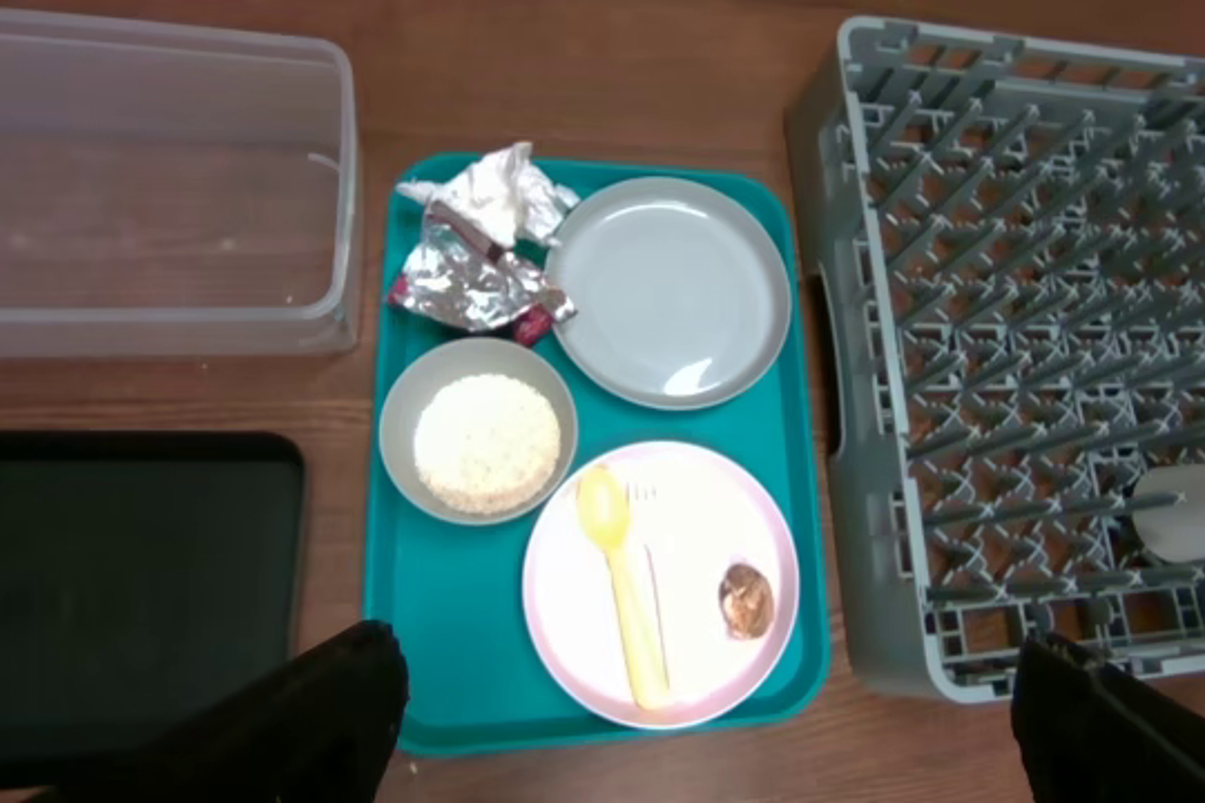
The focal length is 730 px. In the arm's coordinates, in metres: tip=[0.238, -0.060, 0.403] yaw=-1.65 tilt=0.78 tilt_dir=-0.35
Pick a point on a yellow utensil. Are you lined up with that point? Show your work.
Yellow utensil: pixel (625, 589)
Spot straight below the gripper: (550, 624)
Offset right in the picture ≈ 0.048 m
Offset up in the picture ≈ 0.023 m
Picture right, in the arm's axes = (cos(yaw), sin(yaw)) = (cos(-1.65), sin(-1.65)) = (-0.079, -0.997)
Picture up, in the arm's axes = (-sin(yaw), cos(yaw)) = (0.997, -0.079)
Move = offset right * picture right + offset up * picture up = 0.048 * (-0.079, -0.997) + 0.023 * (0.997, -0.079) = (0.019, -0.050) m
Target = tip + move = (0.238, -0.060) + (0.019, -0.050) = (0.257, -0.110) m
Distance to move = sqrt(0.019^2 + (-0.050)^2) = 0.053 m
Lined up (within 0.02 m)? 0.053 >= 0.02, so no
